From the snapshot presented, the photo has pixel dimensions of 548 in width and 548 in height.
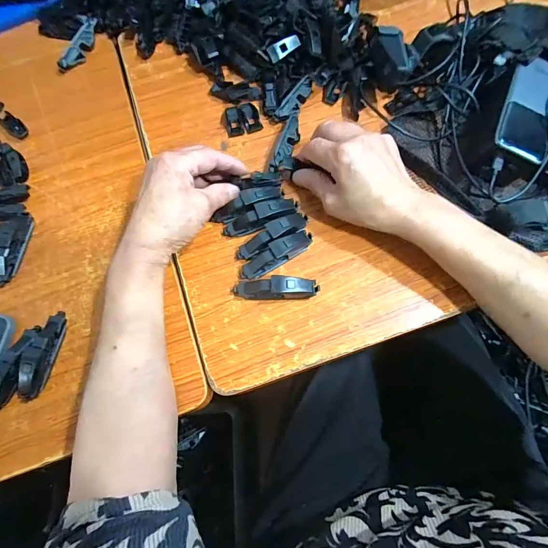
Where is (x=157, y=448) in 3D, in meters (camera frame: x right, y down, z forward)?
(-0.090, 0.134, 0.272)

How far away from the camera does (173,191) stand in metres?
0.313

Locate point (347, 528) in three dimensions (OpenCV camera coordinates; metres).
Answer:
(0.060, 0.206, 0.286)

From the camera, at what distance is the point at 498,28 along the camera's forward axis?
1.204ft

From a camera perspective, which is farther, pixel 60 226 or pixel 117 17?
pixel 117 17

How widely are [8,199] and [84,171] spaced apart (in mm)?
86

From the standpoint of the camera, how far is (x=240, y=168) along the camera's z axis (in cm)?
36.5

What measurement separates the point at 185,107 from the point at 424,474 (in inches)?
20.29

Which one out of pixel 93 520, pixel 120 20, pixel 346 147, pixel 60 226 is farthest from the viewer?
pixel 120 20

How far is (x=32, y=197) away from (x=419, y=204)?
1.361 feet

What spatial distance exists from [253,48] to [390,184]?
0.252 metres

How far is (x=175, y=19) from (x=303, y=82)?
0.197 meters

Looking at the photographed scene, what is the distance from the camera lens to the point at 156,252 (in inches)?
12.16

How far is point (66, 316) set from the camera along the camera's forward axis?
0.353m

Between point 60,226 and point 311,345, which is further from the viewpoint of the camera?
point 60,226

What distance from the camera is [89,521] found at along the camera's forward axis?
0.235 metres

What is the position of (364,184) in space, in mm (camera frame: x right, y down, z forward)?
(80, -79, 313)

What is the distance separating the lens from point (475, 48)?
383 millimetres

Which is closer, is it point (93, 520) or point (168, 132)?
point (93, 520)

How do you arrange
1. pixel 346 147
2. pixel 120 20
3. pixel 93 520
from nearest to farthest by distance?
pixel 93 520 < pixel 346 147 < pixel 120 20

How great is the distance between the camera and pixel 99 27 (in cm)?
47.8

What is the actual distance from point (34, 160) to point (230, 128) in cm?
23.7

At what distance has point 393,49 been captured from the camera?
38.9cm
